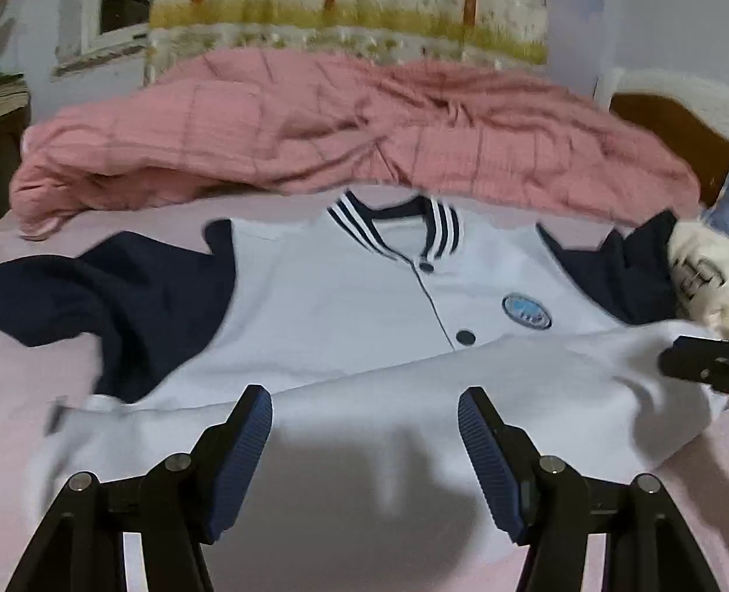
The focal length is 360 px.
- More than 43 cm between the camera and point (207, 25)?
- yes
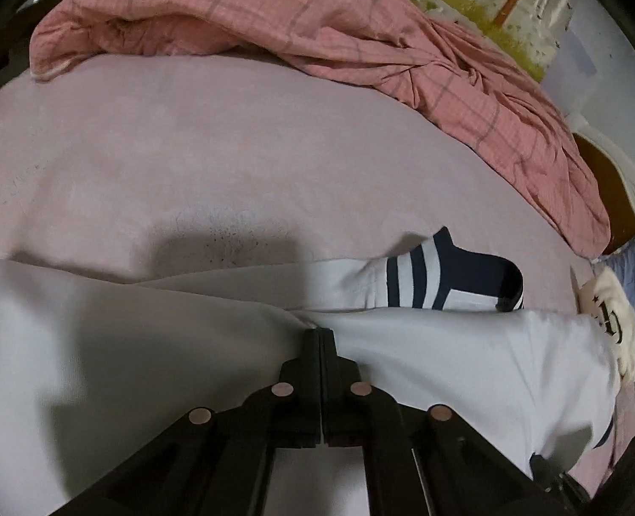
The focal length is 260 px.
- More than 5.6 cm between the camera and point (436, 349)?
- yes
